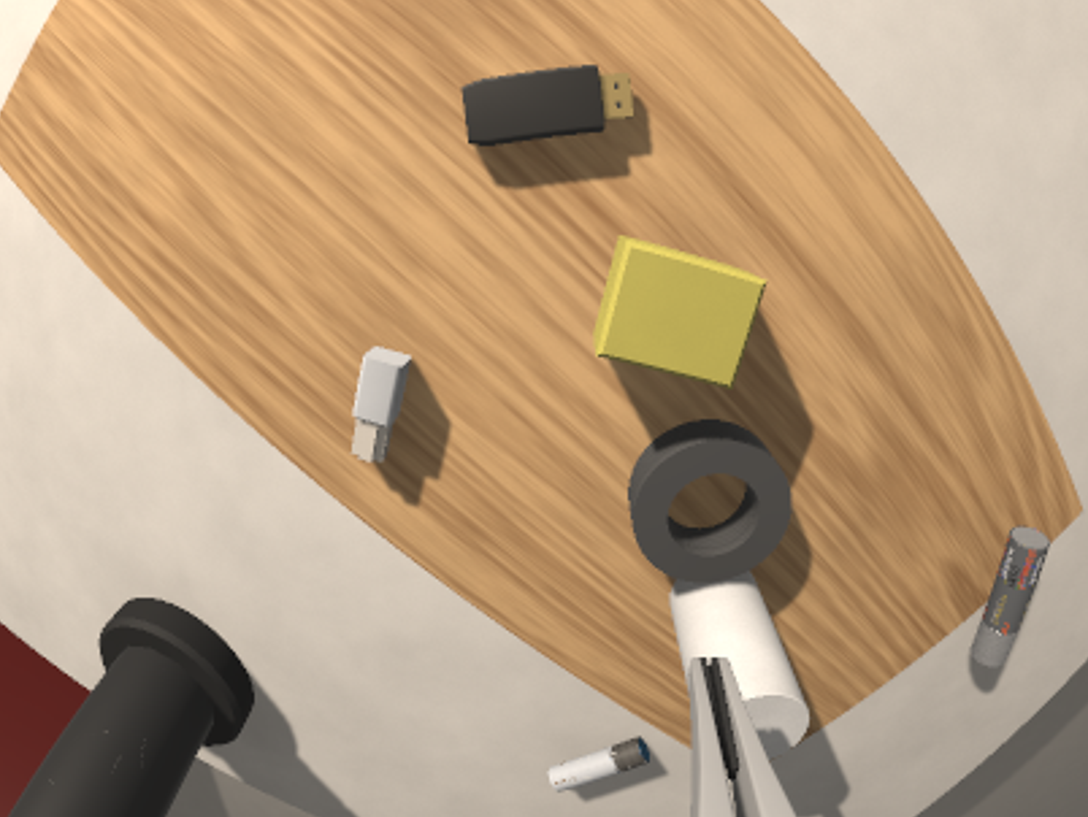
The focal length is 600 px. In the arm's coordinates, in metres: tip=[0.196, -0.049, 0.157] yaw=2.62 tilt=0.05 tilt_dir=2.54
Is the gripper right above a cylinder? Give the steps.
Cylinder: at (751, 647)
Where the gripper would land: (662, 492)
Gap right in the image ≈ 0.028 m
Gap up in the image ≈ -0.038 m
Image right, in the arm's axes = (cos(yaw), sin(yaw)) = (cos(2.62), sin(2.62)) = (-0.867, 0.498)
Image up, in the arm's axes = (-sin(yaw), cos(yaw)) = (-0.498, -0.867)
Move = gap right × image right + gap up × image up = 0.028 × (-0.867, 0.498) + (-0.038) × (-0.498, -0.867) = (-0.005, 0.047) m
Target = tip + move = (0.196, -0.049) + (-0.005, 0.047) = (0.191, -0.002) m
Distance to move = √((-0.005)² + 0.047²) = 0.047 m
Lined up (within 0.02 m)? 0.047 ≥ 0.02, so no
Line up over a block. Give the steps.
Block: at (677, 312)
Where the gripper would land: (662, 492)
Gap right in the image ≈ -0.002 m
Gap up in the image ≈ 0.061 m
Image right, in the arm's axes = (cos(yaw), sin(yaw)) = (cos(2.62), sin(2.62)) = (-0.867, 0.498)
Image up, in the arm's axes = (-sin(yaw), cos(yaw)) = (-0.498, -0.867)
Move = gap right × image right + gap up × image up = -0.002 × (-0.867, 0.498) + 0.061 × (-0.498, -0.867) = (-0.029, -0.054) m
Target = tip + move = (0.196, -0.049) + (-0.029, -0.054) = (0.167, -0.103) m
Distance to move = √((-0.029)² + (-0.054)²) = 0.061 m
Lined up before the move (within 0.02 m)? 0.061 ≥ 0.02, so no
